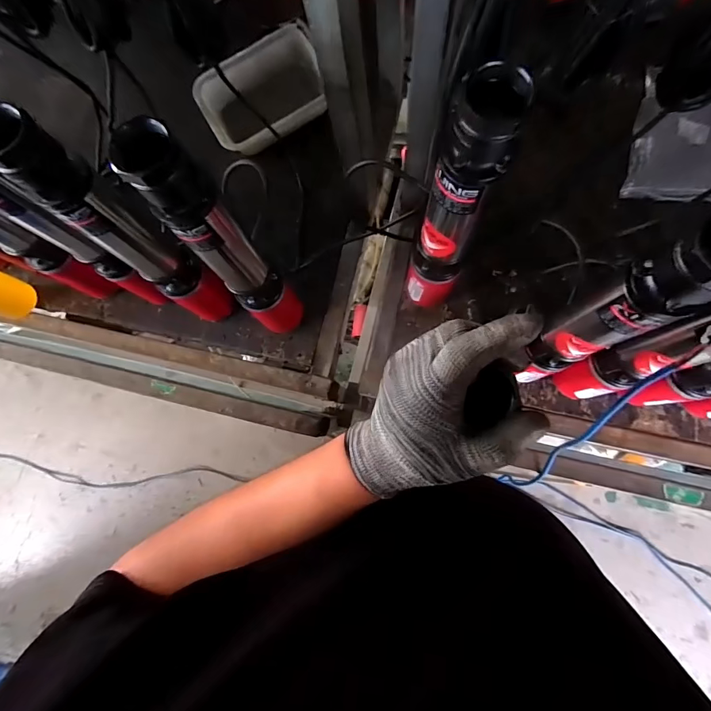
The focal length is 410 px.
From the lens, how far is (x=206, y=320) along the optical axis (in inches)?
30.09

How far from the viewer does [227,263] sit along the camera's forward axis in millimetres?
497

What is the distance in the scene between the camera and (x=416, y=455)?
279mm

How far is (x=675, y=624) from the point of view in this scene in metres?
1.33

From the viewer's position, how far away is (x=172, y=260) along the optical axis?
580mm

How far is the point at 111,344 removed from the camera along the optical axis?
0.79 meters

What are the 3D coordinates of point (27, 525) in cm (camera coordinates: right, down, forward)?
(-122.4, 63.4, 151.7)

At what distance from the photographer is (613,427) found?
0.68 meters

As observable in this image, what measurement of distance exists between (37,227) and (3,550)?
162.1cm

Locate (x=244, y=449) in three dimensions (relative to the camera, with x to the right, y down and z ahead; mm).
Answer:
(-436, 368, 1593)

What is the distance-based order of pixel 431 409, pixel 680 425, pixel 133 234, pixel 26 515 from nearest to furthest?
pixel 431 409
pixel 133 234
pixel 680 425
pixel 26 515

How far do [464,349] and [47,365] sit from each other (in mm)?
868

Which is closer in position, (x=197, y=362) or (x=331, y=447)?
(x=331, y=447)

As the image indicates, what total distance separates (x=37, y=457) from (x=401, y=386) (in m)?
1.77

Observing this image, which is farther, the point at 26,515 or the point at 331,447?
the point at 26,515

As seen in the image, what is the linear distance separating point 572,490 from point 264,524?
54.99 inches

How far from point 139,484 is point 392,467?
1540mm

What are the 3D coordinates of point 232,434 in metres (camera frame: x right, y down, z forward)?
(-0.483, 0.311, 1.599)

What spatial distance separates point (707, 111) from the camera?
72.2 centimetres

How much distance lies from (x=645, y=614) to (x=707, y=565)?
0.27m

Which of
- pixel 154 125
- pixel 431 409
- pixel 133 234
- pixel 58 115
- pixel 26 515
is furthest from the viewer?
pixel 26 515

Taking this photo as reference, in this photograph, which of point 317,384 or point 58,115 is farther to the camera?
point 58,115

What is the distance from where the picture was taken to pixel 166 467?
1563mm
